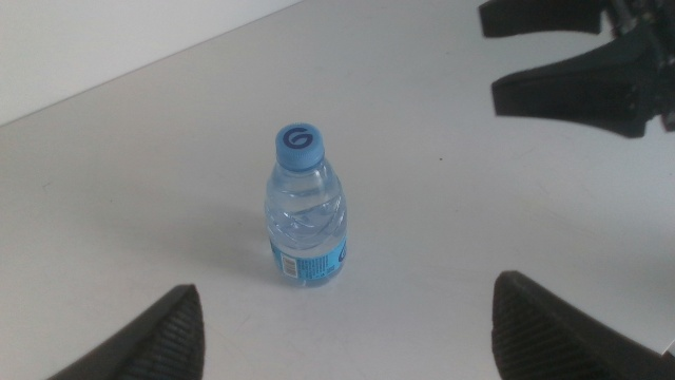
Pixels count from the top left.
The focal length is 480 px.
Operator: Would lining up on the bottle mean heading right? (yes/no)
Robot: No
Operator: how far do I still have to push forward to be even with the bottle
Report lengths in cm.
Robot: 20.9
